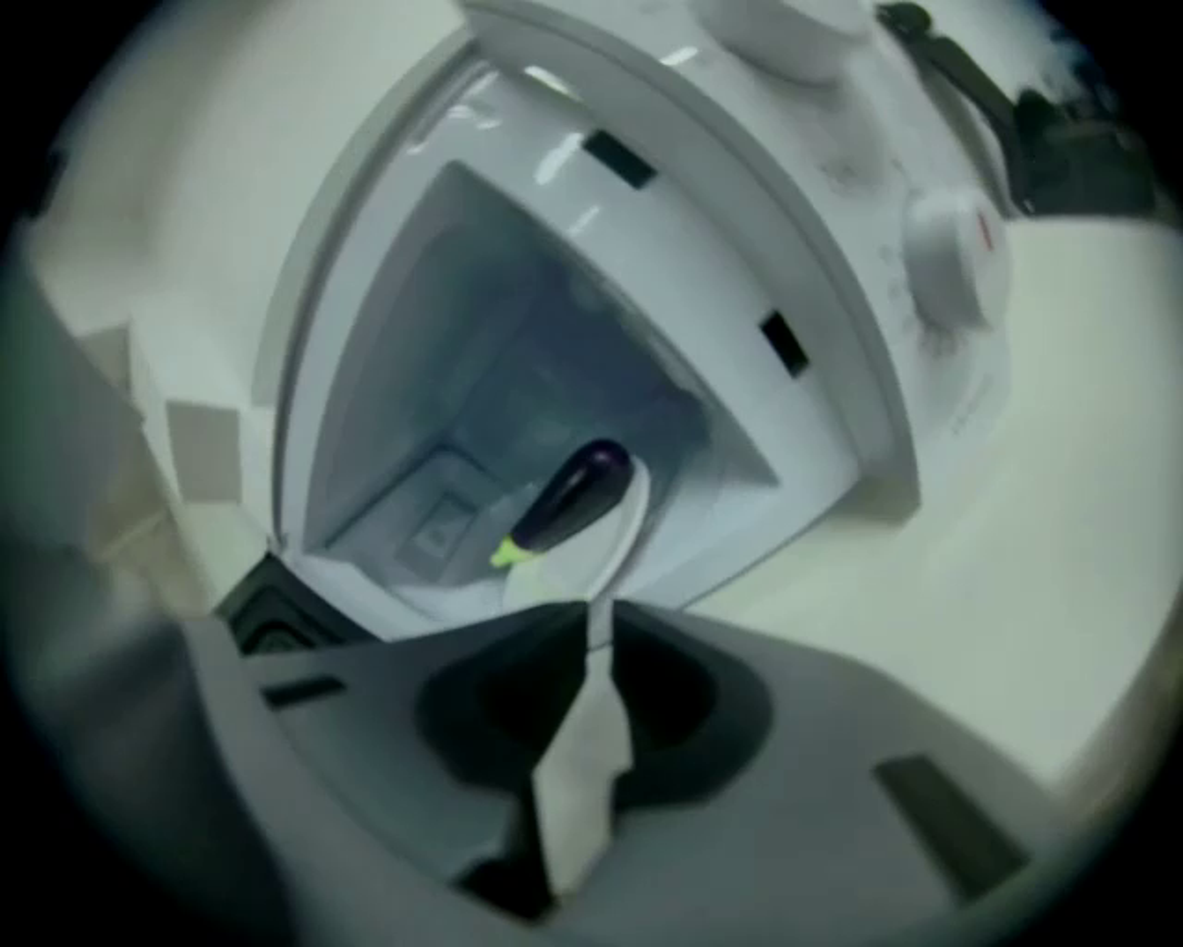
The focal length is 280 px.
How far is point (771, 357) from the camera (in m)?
0.084
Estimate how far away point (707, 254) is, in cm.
7.0
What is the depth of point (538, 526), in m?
0.205
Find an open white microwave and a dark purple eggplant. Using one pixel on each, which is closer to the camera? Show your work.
Open white microwave: at (816, 276), depth ≈ 5.4 cm
Dark purple eggplant: at (575, 489), depth ≈ 18.0 cm
Comparison: 5.4 < 18.0
Answer: open white microwave
